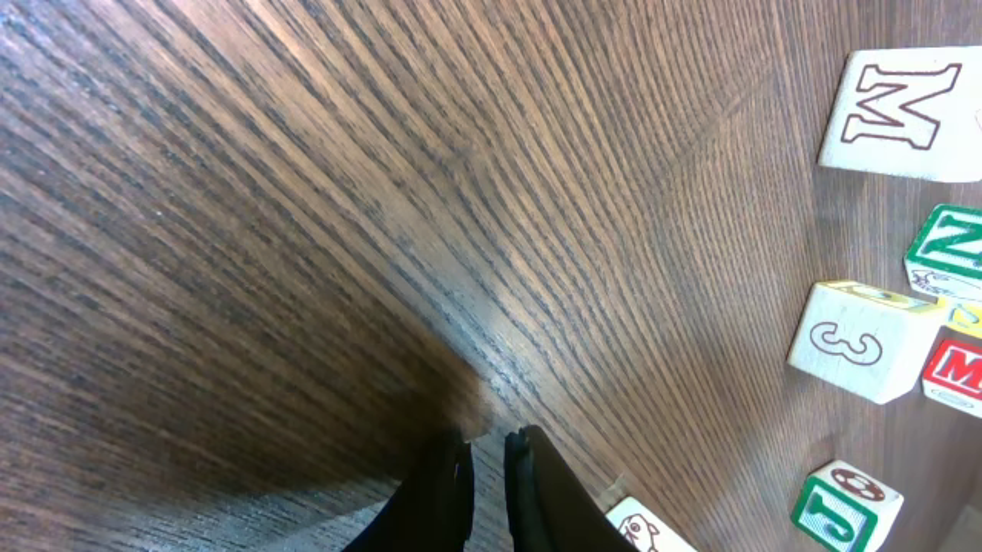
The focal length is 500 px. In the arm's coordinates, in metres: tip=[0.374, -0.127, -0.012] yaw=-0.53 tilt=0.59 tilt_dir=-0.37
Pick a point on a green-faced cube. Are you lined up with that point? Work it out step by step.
Green-faced cube: pixel (847, 508)
Going straight down, the gripper lands at: (473, 436)
Gap right in the picture ≈ 0.186 m
Gap up in the picture ≈ -0.109 m
Picture right, in the arm's axes = (cos(yaw), sin(yaw)) = (cos(-0.53), sin(-0.53)) = (0.863, -0.506)
Picture up, in the arm's axes = (-sin(yaw), cos(yaw)) = (0.506, 0.863)
Move = gap right × picture right + gap up × picture up = 0.186 × (0.863, -0.506) + (-0.109) × (0.506, 0.863) = (0.105, -0.188) m
Goal = tip + move = (0.374, -0.127) + (0.105, -0.188) = (0.479, -0.315) m
Distance to move = √(0.105² + (-0.188)²) = 0.215 m
Lined up (within 0.02 m)? 0.215 ≥ 0.02, so no
